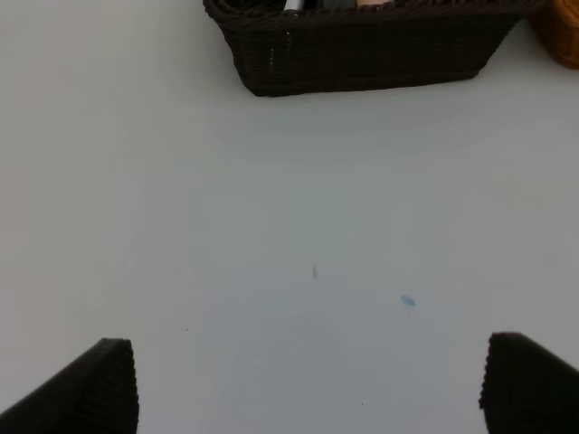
1. Checking: how far is pixel <520, 383> from my camera right now (mm)? Tell me briefly.
The camera is 105 mm from pixel <520, 383>.
2. Checking: how far is pixel <354, 154> from my camera right now (mm)? Tell me briefly.
The camera is 494 mm from pixel <354, 154>.
3. Checking: how far is pixel <548, 135> from my camera right now (mm)? Tell me briefly.
The camera is 517 mm from pixel <548, 135>.
4. Checking: how far is pixel <293, 240> from my camera right now (mm)? Tell me briefly.
The camera is 437 mm from pixel <293, 240>.
